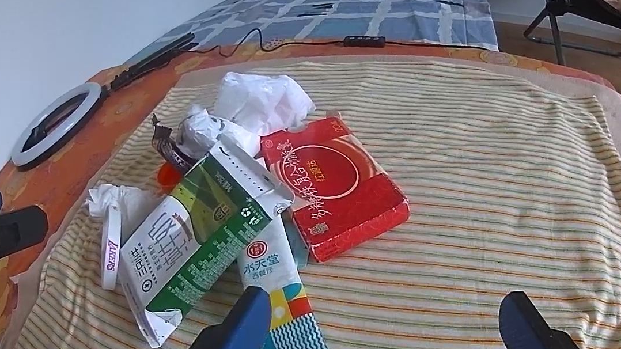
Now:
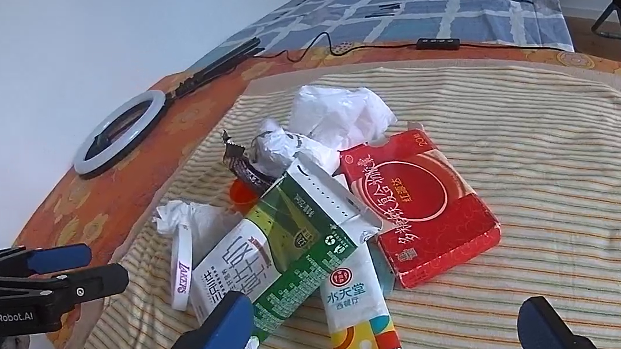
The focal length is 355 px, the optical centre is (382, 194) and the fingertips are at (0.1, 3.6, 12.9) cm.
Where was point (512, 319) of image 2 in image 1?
[422, 290]
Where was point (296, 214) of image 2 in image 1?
[216, 190]
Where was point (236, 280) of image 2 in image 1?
[160, 255]
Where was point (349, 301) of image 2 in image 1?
[264, 271]
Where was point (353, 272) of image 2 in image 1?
[268, 244]
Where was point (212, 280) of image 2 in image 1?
[138, 256]
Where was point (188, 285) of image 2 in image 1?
[117, 263]
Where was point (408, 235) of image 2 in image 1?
[321, 211]
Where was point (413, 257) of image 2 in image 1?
[325, 230]
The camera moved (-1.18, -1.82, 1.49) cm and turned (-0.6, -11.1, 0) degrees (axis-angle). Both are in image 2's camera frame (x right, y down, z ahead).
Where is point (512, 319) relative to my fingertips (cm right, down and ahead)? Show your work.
In image 1: (422, 290)
Lens distortion: too large to triangulate
Depth ~ 20.0 cm
Right of the camera ~ 8.1 cm
Down from the camera ~ 7.8 cm
Offset = (right, down, depth) - fingertips = (8.1, 7.8, 20.0) - (0.1, 3.6, 12.9) = (8.0, 4.2, 7.1) cm
Would closing now pinch that exact spot? no
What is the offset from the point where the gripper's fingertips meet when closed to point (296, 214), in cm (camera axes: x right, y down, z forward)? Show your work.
In image 1: (216, 190)
Lens distortion: large, but it has little effect on this depth
With the camera's turn undone = (216, 190) rotated by (0.6, 11.1, 0) degrees = (294, 187)
Disparity in y = 187 - 214 = -27 px
Pixels from centre = 187 - 194 = -7 px
Depth = (focal length * move down - pixels from centre * move ahead) / disparity = (355 * (-1.82) - (-7) * 1.49) / (-27) = (-646.1 - (-10.43)) / (-27) = -635.67 / (-27) = 23.5 cm
Right of the camera = (x - centre x) * depth / focal length = (296 - 382) * 23.5 / 355 = -5.7 cm
Down from the camera = (y - centre y) * depth / focal length = (214 - 194) * 23.5 / 355 = 1.3 cm
Offset = (right, down, depth) - fingertips = (-5.7, 1.3, 23.5) - (0.1, 3.6, 12.9) = (-5.8, -2.3, 10.6) cm
Would closing now pinch that exact spot? no
